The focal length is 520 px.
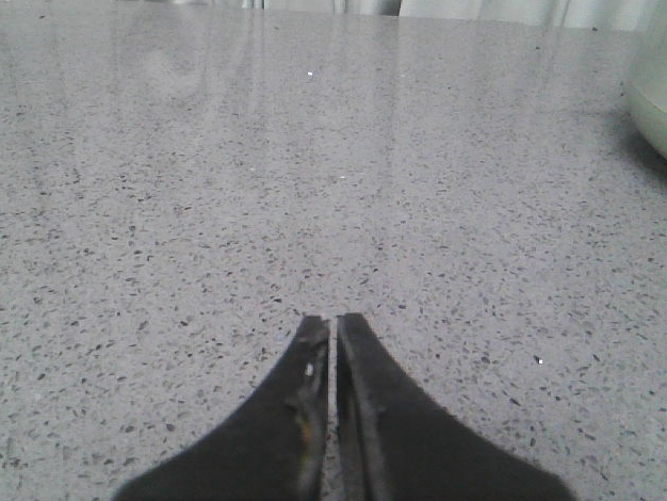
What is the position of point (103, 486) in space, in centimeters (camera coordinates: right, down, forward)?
(-5.9, 6.0, 13.8)

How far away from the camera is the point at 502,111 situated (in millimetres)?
367

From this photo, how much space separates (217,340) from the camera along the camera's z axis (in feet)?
0.589

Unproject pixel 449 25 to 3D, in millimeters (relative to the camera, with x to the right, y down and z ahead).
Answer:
(125, -243, 561)

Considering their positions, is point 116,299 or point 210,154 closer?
point 116,299

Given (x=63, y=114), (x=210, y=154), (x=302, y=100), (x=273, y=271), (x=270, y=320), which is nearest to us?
(x=270, y=320)

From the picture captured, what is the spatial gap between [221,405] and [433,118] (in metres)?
0.253

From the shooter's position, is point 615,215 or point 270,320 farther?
point 615,215

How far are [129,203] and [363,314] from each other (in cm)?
12.7

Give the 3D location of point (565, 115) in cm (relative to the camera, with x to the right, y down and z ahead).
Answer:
(16.1, -9.4, 36.5)

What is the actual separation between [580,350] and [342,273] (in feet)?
0.294

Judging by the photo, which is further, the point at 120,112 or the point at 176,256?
the point at 120,112

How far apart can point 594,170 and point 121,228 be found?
0.252 metres

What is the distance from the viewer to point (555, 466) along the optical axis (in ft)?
0.493

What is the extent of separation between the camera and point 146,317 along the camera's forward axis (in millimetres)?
187

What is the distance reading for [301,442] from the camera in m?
0.065

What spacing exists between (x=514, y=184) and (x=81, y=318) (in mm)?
215

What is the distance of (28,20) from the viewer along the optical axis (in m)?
0.485

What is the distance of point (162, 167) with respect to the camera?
0.898 feet

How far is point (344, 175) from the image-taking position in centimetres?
27.8

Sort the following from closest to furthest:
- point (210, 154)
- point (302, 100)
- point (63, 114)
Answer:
point (210, 154) < point (63, 114) < point (302, 100)

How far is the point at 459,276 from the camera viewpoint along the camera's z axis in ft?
0.703

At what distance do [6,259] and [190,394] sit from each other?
0.342 feet
